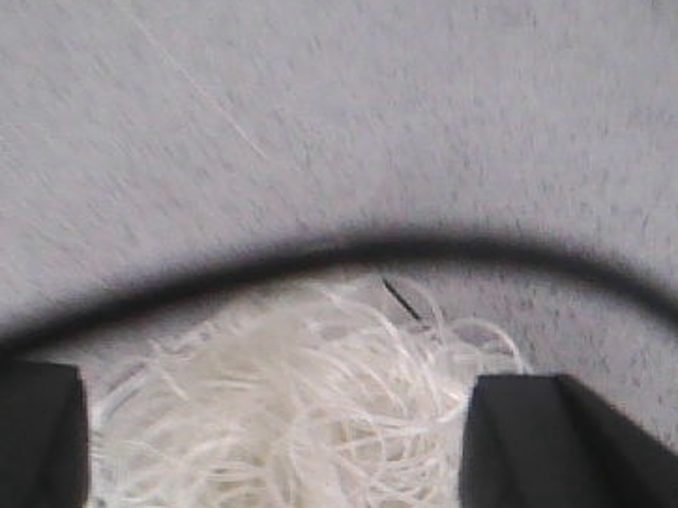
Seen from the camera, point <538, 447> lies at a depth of 100 mm.
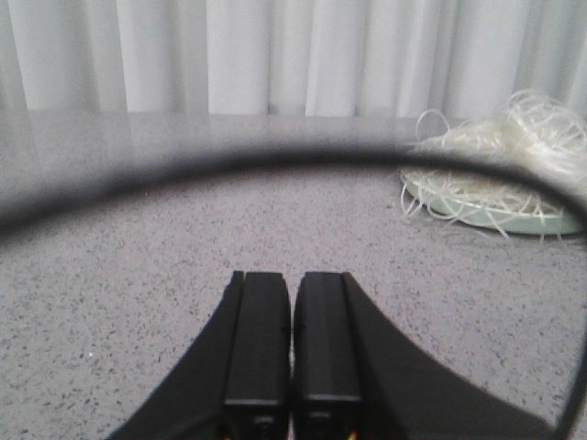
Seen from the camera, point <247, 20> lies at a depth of 652 mm.
